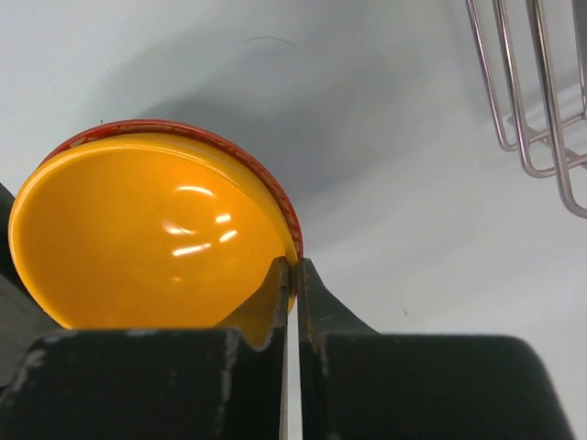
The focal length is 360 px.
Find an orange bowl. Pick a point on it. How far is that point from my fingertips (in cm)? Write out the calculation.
Where the fingertips would meet: at (294, 263), depth: about 14.9 cm
Orange bowl: at (148, 230), depth: about 17.5 cm
Forward = object depth - fingertip depth = 17.5 - 14.9 = 2.6 cm
Right of the fingertips: about -7.2 cm
Down from the fingertips: about -1.3 cm
Distance = sqrt(forward^2 + right^2 + down^2) = sqrt(2.6^2 + (-7.2)^2 + (-1.3)^2) = 7.8 cm
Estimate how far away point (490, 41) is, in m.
0.174
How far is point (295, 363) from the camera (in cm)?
10.1
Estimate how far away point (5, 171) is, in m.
0.187
